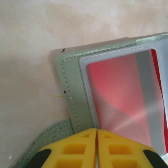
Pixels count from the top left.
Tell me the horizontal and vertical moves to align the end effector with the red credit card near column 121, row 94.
In the wrist camera view, aligning the jaws with the red credit card near column 121, row 94 takes a move of 1.7 cm to the right and 2.3 cm up.

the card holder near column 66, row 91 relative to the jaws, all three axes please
To bring the fingertips to the card holder near column 66, row 91, the gripper must move 2.0 cm to the left, 3.0 cm up and 0.9 cm forward.

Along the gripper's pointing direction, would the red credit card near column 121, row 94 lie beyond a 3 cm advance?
No.

